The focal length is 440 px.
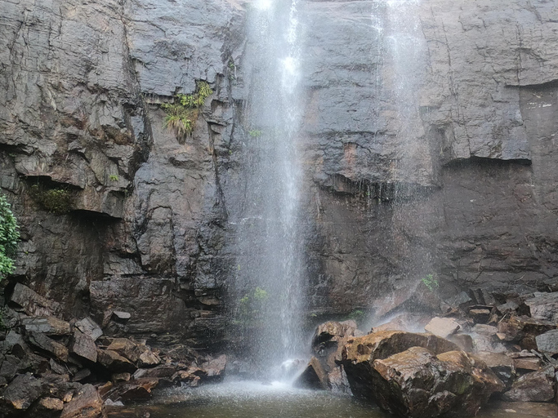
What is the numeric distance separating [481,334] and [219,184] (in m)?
7.51

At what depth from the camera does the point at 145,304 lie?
10.4 m

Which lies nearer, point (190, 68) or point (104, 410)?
point (104, 410)

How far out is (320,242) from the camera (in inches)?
491

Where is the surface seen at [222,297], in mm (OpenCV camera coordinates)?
(-1433, 2249, 11121)

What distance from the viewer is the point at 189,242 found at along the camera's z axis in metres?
11.1

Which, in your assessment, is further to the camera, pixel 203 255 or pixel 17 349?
pixel 203 255

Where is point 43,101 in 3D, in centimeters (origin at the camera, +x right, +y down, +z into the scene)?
(-560, -256, 1040)

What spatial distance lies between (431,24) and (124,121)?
10350 mm

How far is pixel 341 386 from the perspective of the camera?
9247mm

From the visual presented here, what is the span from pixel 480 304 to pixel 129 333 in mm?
9320

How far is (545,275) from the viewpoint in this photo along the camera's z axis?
12.3 m

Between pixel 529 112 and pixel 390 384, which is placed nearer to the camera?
pixel 390 384

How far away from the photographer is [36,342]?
332 inches

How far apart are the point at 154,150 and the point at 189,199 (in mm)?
1646

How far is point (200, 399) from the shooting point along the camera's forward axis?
27.9 ft

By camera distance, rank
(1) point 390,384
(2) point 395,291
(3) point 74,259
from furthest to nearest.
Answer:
(2) point 395,291 → (3) point 74,259 → (1) point 390,384

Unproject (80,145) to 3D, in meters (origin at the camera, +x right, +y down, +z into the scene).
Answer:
(-4.79, -1.53, 10.56)

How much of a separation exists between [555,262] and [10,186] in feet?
46.0

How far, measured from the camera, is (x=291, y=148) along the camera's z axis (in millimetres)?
13157

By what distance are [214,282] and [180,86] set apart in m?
5.55

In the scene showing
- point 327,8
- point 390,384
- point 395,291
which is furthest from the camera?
point 327,8

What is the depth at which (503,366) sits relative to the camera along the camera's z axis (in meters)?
8.42
